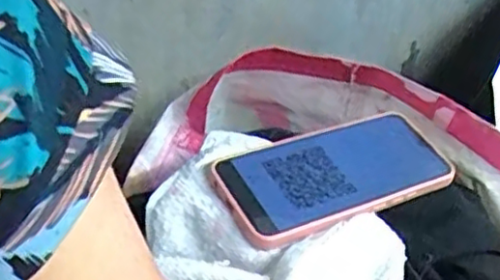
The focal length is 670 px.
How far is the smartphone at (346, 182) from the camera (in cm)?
47.0
